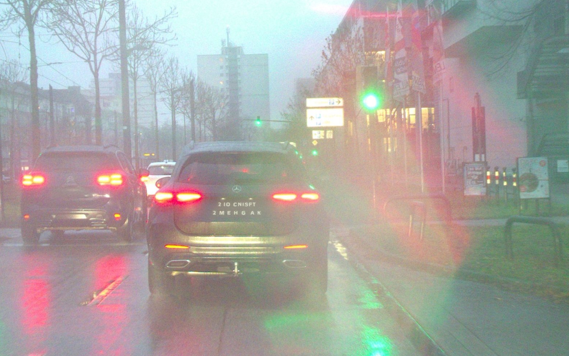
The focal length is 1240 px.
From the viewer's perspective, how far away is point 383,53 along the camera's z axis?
6642 cm

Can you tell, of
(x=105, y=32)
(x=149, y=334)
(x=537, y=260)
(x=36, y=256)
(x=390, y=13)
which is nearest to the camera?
(x=149, y=334)

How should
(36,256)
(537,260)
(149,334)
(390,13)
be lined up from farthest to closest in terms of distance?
(390,13)
(36,256)
(537,260)
(149,334)

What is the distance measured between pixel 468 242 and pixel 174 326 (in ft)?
23.7

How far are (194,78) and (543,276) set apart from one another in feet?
13.7

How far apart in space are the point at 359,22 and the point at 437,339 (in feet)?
188

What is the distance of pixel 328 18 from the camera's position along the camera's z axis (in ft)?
218

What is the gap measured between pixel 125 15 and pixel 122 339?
123 feet

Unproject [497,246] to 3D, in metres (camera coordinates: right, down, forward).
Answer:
(2.92, 0.94, 17.06)

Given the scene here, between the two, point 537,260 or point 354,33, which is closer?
point 537,260

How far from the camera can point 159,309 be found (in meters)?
11.8

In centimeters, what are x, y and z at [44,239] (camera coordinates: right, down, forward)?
(-387, 99, 1996)

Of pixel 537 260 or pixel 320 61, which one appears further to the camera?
pixel 320 61

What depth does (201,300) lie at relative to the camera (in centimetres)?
1182

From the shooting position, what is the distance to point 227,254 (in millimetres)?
11840

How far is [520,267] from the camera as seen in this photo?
1378cm

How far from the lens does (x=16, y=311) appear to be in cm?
1156

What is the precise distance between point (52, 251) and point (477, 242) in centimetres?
681

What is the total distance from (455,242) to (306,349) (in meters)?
6.54

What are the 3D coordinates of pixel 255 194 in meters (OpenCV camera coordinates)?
(-0.28, 0.16, 11.91)

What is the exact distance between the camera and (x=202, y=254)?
38.8 ft

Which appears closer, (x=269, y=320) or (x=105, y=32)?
(x=269, y=320)

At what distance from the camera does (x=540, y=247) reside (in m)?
16.8
